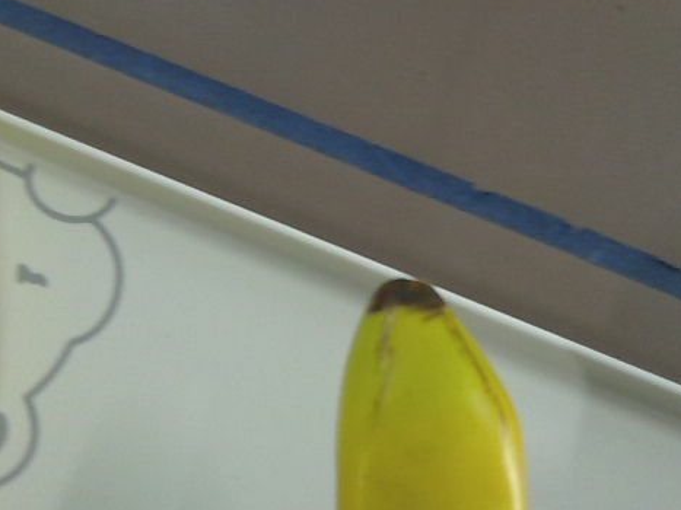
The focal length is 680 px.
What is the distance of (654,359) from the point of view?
20.4 cm

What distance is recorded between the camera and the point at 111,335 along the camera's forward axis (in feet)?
0.703

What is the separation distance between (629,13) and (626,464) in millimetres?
145

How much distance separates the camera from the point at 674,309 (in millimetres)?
207

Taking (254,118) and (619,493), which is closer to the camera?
(619,493)

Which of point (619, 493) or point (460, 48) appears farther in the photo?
point (460, 48)

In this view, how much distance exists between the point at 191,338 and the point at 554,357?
0.365 ft

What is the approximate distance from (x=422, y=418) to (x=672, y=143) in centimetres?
14.5

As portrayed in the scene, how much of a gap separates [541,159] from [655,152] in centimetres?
3.7

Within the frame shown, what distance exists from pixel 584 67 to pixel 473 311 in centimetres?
9.0

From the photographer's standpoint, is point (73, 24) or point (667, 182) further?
point (73, 24)

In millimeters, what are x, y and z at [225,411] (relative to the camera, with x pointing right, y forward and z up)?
(-35, 209, -47)

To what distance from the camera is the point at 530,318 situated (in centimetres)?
20.9

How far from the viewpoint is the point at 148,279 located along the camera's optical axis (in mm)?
216

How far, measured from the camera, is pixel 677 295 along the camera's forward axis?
207 mm

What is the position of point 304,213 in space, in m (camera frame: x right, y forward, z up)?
(-0.012, 0.218, 0.013)

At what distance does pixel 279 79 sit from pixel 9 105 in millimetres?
90

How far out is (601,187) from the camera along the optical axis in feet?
0.700

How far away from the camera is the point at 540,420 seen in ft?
0.664

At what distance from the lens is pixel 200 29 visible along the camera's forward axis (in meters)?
0.230

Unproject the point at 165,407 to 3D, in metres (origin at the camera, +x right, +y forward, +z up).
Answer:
(-0.053, 0.210, -0.046)
